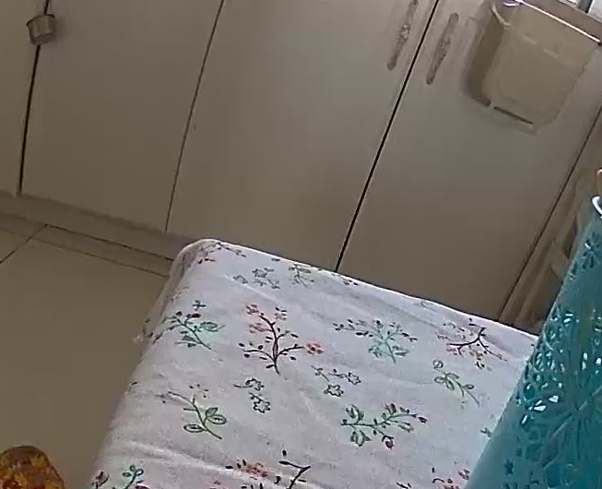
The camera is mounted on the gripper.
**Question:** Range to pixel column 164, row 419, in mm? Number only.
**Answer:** 243

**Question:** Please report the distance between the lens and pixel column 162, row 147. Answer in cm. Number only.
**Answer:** 112.3

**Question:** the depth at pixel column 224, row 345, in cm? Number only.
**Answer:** 30.7

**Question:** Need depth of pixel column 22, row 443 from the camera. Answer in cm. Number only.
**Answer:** 69.0

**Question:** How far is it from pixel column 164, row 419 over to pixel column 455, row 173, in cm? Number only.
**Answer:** 93.5

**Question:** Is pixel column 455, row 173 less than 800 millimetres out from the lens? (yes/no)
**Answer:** No

